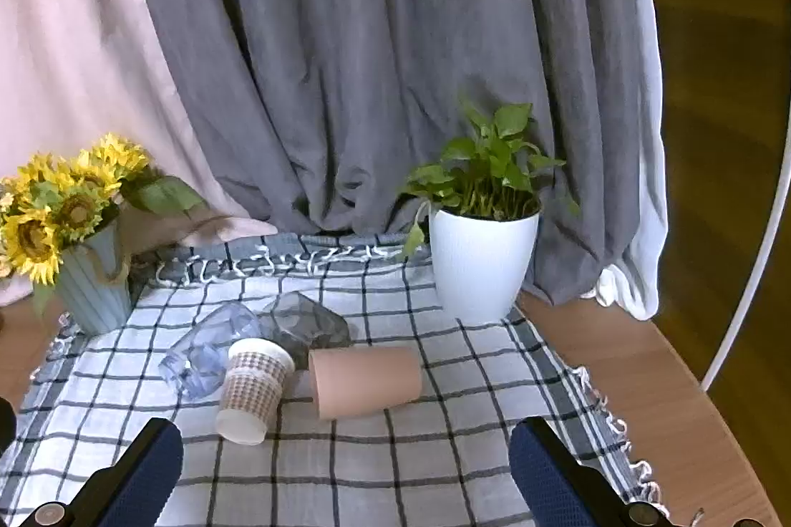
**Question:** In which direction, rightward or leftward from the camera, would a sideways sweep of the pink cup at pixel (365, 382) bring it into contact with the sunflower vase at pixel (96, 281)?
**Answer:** Leftward.

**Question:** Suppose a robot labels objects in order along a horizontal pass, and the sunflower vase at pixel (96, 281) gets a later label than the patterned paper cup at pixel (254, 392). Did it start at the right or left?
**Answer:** Right.

